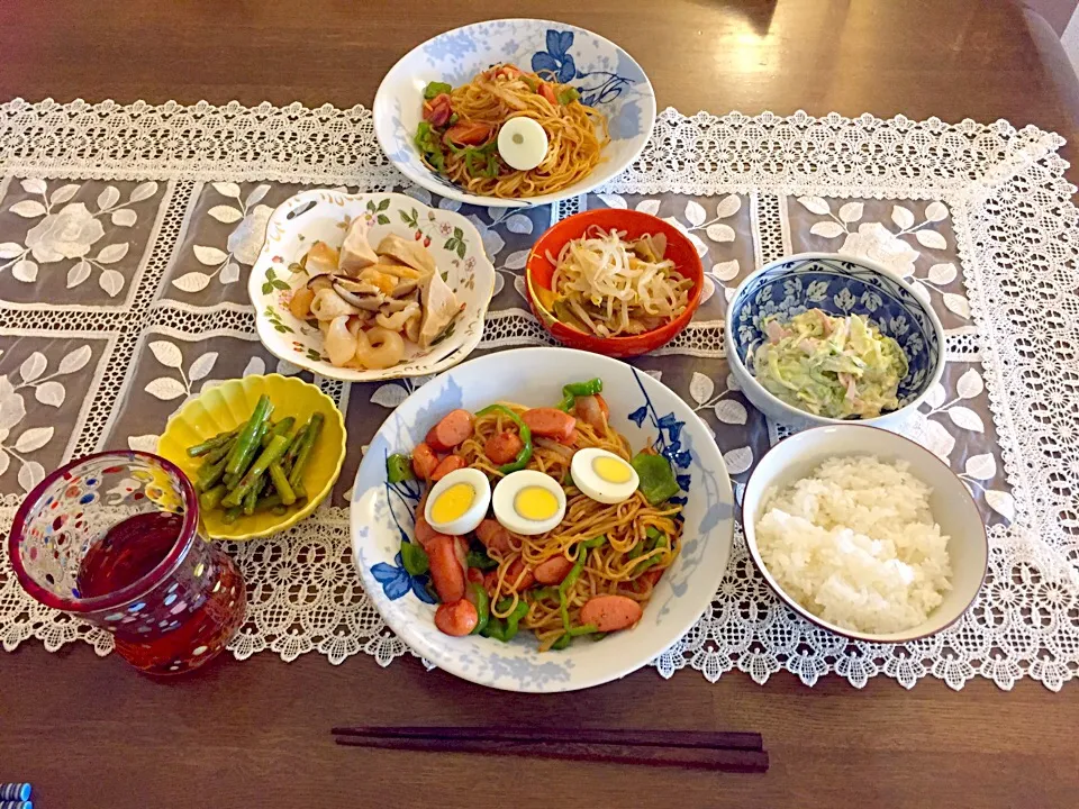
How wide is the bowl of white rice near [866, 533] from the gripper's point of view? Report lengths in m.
0.134 m

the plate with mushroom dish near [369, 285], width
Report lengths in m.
0.154 m

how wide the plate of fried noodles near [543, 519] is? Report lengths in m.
0.206 m

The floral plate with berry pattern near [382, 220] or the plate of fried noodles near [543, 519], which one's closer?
the plate of fried noodles

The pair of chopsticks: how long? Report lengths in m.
0.217 m

